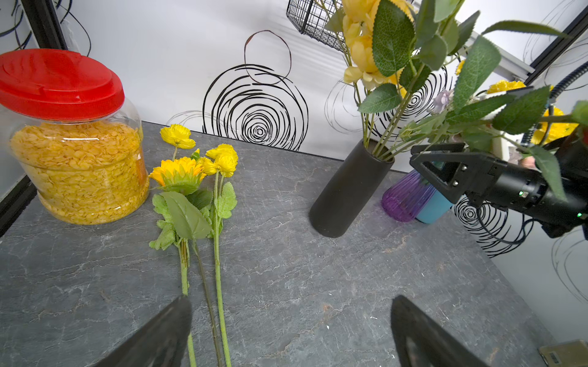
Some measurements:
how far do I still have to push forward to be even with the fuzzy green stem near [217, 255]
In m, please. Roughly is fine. 0.20 metres
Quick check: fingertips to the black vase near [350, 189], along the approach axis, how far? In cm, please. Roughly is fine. 28 centimetres
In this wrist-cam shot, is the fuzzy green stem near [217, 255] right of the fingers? no
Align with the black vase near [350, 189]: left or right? right
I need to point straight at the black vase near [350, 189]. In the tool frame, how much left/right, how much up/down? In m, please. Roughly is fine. right: 0.11 metres; down: 0.09 metres
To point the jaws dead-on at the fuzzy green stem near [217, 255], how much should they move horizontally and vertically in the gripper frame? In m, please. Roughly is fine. left: 0.13 metres; down: 0.17 metres
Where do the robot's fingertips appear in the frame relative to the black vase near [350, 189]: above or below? below
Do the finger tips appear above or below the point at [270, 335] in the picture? above
